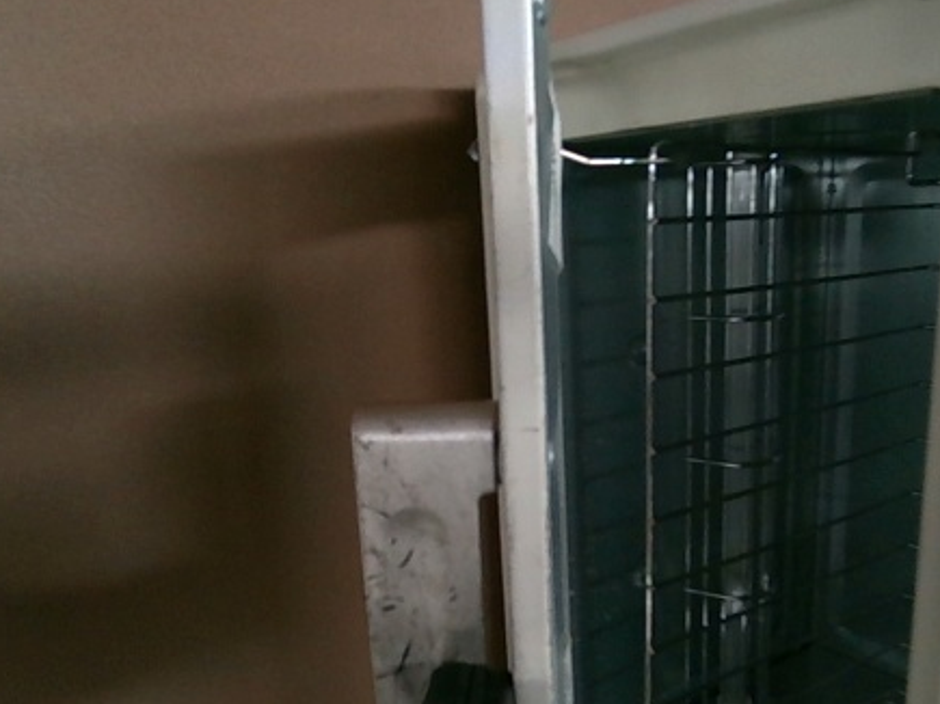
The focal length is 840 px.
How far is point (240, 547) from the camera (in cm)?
28.7
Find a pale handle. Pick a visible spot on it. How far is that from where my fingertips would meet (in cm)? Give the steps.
Where the fingertips would meet: at (482, 702), depth ≈ 15.5 cm
Pale handle: at (422, 547), depth ≈ 15.1 cm
Ahead = object depth − fingertip depth = 15.1 − 15.5 = -0.4 cm
Right of the fingertips ≈ -1.1 cm
Down from the fingertips ≈ -2.9 cm
Total distance = √(ahead² + right² + down²) = √((-0.4)² + (-1.1)² + (-2.9)²) = 3.1 cm
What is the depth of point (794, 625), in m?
0.42
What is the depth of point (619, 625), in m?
0.36
